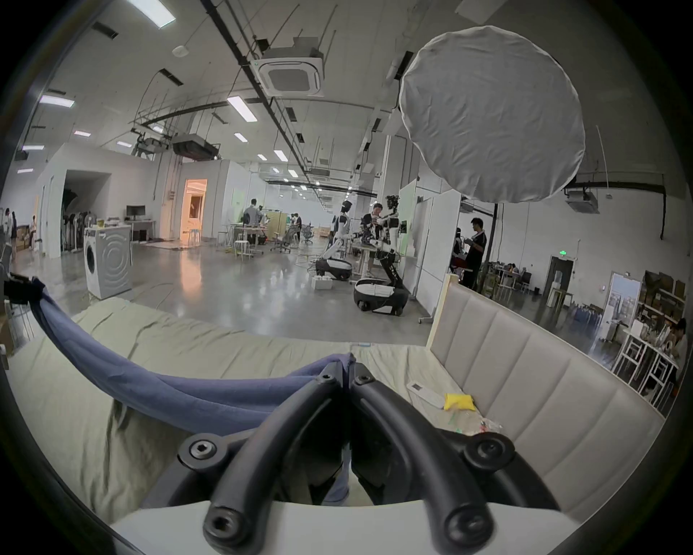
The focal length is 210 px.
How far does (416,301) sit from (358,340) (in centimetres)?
177.7

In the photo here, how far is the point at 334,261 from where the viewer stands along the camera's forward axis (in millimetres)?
3951

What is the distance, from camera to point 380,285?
2590 millimetres

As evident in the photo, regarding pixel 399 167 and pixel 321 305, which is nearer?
pixel 321 305

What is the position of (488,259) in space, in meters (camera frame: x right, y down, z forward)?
(0.852, -0.111, 1.045)

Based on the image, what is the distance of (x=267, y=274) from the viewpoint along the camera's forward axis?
3.723 metres

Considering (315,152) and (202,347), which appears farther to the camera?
(315,152)

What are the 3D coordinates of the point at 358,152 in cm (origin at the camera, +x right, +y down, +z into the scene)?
(43.3, -444.4, 642.4)

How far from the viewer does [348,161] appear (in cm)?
697.8

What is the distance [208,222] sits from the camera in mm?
5763

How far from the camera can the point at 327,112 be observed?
503.9cm

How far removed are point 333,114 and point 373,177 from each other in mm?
2655

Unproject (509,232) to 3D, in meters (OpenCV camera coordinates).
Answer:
(6.258, -1.748, 6.124)

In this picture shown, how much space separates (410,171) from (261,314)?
5566 millimetres

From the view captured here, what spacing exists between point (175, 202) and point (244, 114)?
14.494ft

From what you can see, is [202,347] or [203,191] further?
[203,191]

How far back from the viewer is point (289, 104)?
477.6cm

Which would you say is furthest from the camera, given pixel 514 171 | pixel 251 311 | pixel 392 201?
pixel 392 201

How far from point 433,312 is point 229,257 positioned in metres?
4.687

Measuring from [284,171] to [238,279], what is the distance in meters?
5.479

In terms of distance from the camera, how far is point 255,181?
6542 millimetres

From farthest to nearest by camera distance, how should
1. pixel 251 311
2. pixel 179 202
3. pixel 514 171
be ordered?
pixel 179 202, pixel 251 311, pixel 514 171

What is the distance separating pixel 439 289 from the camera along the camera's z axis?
8.032 feet
